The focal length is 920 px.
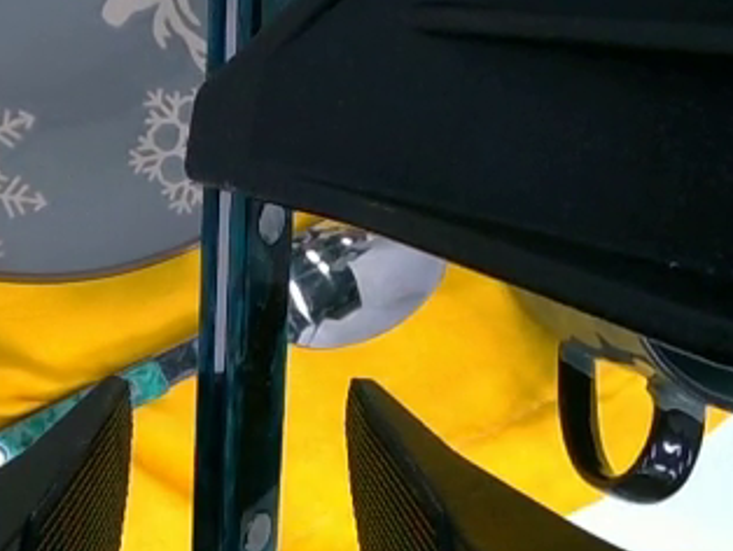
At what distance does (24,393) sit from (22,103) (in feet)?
0.29

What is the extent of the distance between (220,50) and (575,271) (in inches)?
2.41

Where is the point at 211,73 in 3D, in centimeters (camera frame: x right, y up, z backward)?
(-2.0, 2.6, -11.8)

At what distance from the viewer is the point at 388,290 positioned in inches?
11.35

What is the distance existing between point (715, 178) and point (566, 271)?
1.4cm

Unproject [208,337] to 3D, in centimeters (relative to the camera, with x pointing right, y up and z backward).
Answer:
(-2.2, -0.9, -12.6)

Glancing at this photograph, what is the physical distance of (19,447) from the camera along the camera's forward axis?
27.6 cm

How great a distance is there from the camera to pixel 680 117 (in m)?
0.08

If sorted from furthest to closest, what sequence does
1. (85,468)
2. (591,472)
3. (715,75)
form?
(591,472), (85,468), (715,75)

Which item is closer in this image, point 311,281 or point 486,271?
point 486,271

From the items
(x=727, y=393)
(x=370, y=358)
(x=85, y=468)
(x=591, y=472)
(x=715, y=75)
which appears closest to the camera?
(x=715, y=75)

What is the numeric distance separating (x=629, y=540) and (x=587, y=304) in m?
0.29

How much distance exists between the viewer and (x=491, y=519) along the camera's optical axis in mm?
91

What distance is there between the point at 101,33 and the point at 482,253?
21.7 cm

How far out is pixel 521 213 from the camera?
0.09m

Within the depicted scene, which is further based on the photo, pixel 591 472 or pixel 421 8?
pixel 591 472

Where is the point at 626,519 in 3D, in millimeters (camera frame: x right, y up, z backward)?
(93, -88, -340)

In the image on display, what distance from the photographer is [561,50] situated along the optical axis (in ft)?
0.29

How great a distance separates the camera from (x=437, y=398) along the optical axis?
31.5 cm

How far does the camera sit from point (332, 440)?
0.31 meters

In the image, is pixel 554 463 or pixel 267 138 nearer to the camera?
pixel 267 138

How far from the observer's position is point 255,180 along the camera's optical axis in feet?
0.37
